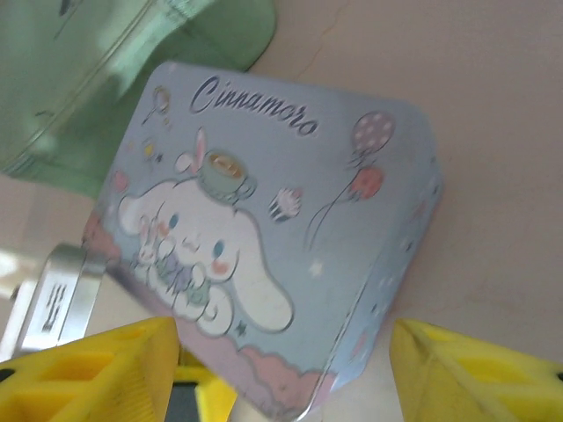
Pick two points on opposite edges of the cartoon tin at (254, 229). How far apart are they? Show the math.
Real size ≈ 12.7 cm
Opposite edges: (199, 359), (316, 87)
Size in the image = √((316 - 199)² + (359 - 87)²) = 296 px
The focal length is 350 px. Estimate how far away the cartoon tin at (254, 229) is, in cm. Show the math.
Depth = focal length × real size / size in the image = 350 × 12.7 / 296 = 15.0 cm
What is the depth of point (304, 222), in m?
0.14
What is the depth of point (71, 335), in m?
0.15
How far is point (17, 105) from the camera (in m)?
0.28
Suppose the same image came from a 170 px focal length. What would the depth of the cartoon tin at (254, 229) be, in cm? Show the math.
Depth = focal length × real size / size in the image = 170 × 12.7 / 296 = 7.3 cm
